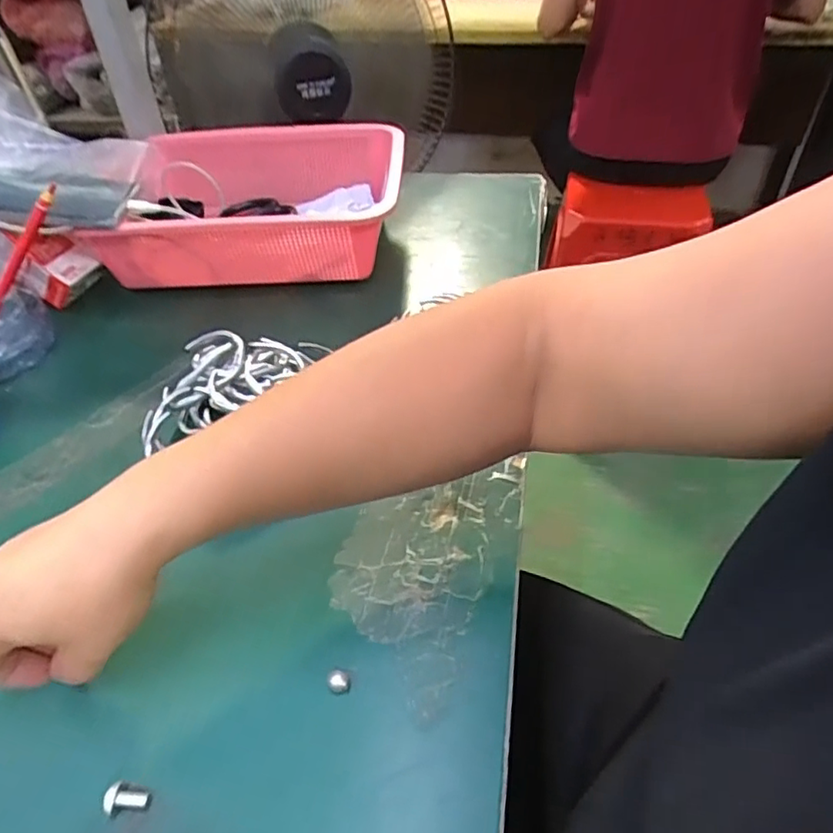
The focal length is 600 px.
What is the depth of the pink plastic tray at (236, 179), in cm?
59.7
